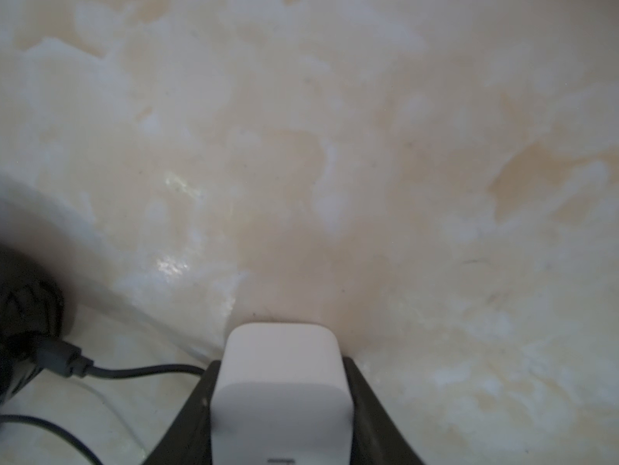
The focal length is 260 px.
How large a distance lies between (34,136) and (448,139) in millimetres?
123

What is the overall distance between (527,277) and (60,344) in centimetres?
14.8

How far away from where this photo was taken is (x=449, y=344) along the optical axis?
9.2 centimetres

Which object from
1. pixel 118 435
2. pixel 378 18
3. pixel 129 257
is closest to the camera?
pixel 378 18

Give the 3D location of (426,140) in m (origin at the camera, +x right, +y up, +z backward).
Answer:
(0.030, 0.023, -0.072)

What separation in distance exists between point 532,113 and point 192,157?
90 mm

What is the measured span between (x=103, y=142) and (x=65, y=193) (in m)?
0.023

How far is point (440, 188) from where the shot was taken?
0.076 m

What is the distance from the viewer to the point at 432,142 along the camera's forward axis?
7.2cm

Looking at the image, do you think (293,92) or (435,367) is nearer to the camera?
(293,92)

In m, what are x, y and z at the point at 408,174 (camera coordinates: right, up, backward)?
(0.027, 0.015, -0.075)

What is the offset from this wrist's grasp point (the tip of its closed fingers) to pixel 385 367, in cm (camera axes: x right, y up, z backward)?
(3.6, 0.4, 0.0)

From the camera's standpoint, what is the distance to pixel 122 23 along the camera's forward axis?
0.063 m

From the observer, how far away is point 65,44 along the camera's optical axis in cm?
6.5

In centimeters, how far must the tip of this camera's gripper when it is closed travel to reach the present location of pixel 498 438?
8.2

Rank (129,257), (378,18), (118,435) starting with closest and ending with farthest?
(378,18), (129,257), (118,435)

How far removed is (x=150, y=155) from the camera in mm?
74

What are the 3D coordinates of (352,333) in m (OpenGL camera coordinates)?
(0.014, -0.032, -0.092)

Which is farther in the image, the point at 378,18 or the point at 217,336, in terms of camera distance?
the point at 217,336

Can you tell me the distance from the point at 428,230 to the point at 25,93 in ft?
0.413

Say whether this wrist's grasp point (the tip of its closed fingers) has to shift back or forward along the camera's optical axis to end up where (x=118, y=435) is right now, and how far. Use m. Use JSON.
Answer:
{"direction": "forward", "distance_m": 0.018}

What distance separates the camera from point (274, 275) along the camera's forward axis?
8.6cm

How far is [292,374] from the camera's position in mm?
71

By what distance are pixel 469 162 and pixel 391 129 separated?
2.2 cm

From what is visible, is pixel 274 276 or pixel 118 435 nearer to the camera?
pixel 274 276

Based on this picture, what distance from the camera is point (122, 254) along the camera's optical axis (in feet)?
0.278

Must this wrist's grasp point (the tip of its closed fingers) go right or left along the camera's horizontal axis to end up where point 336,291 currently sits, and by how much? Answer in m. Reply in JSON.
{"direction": "right", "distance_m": 0.018}
